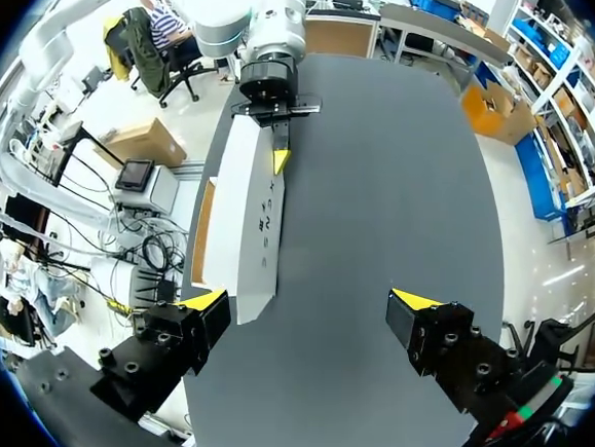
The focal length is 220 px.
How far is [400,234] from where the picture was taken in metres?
0.367

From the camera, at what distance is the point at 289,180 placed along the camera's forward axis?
0.409m

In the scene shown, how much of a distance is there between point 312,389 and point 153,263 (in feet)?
3.743

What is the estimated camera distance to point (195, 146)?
4.514 ft

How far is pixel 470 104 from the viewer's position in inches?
48.09

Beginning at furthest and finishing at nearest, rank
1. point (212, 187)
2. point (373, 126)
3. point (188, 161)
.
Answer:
point (188, 161) → point (373, 126) → point (212, 187)

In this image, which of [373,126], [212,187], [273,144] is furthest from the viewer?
[373,126]

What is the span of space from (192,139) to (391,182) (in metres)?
1.502

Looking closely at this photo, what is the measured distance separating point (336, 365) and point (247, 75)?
45.3cm

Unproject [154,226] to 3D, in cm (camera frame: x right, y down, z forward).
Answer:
(-83.6, 2.2, 106.8)

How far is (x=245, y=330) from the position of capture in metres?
0.336

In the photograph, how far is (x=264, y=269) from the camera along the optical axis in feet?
0.924

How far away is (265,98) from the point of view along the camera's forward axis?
26.3cm

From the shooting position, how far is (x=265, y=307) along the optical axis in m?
0.346

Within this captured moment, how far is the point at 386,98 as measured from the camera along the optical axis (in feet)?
1.535

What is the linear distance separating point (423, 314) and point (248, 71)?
0.957 ft

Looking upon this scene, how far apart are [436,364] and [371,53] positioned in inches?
62.56

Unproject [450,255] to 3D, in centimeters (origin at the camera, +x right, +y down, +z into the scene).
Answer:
(30.1, 6.5, 34.7)

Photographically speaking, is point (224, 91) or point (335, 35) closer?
point (335, 35)

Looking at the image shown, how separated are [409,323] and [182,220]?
4.125 ft

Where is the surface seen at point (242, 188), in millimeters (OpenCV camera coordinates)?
(-57, -35, 214)

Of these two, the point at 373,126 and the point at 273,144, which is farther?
the point at 373,126

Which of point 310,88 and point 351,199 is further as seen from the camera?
point 310,88
